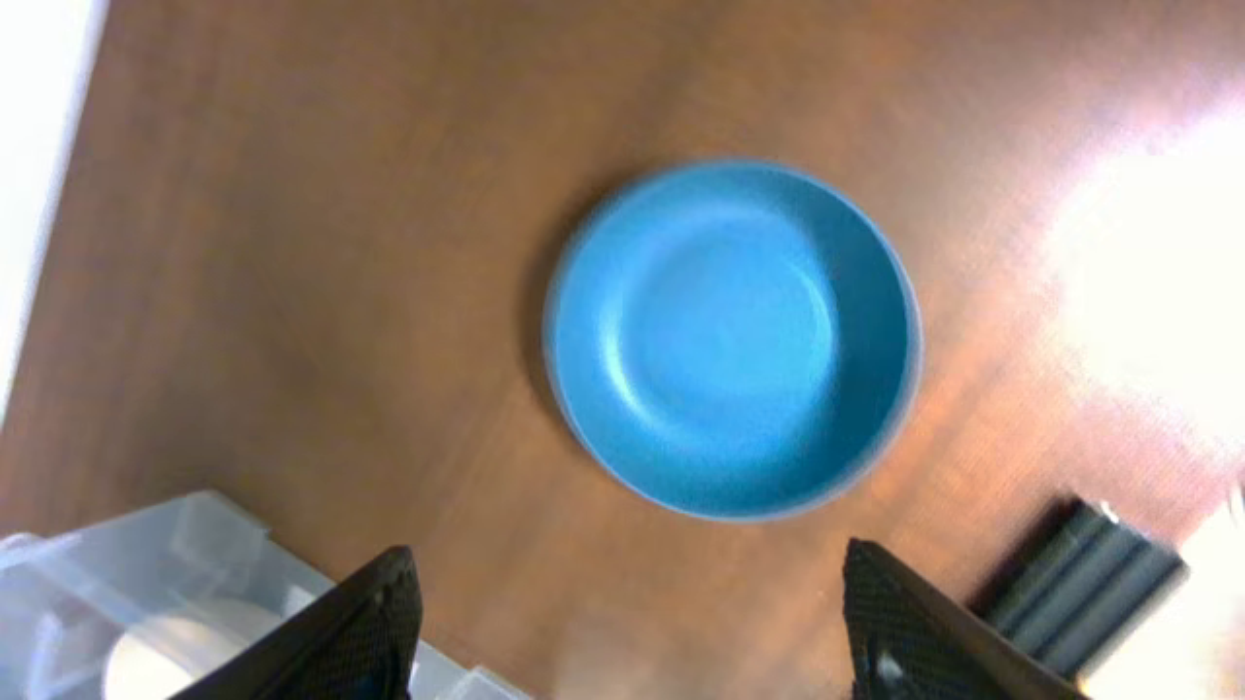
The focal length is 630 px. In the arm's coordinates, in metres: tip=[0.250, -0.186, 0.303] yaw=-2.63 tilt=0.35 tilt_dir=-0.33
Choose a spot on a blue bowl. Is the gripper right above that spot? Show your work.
Blue bowl: at (732, 323)
Going straight down, the gripper lands at: (738, 325)
Offset right in the image ≈ -0.004 m
Offset up in the image ≈ 0.000 m
Image right, in the arm's axes = (cos(yaw), sin(yaw)) = (cos(-2.63), sin(-2.63)) = (-0.872, -0.490)
Image up, in the arm's axes = (-sin(yaw), cos(yaw)) = (0.490, -0.872)
Move = offset right × image right + offset up × image up = -0.004 × (-0.872, -0.490) + 0.000 × (0.490, -0.872) = (0.003, 0.002) m
Goal = tip + move = (0.250, -0.186) + (0.003, 0.002) = (0.253, -0.184) m
Length of the move = √(0.003² + 0.002²) = 0.004 m
Lined up (within 0.02 m)? 0.004 < 0.02, so yes
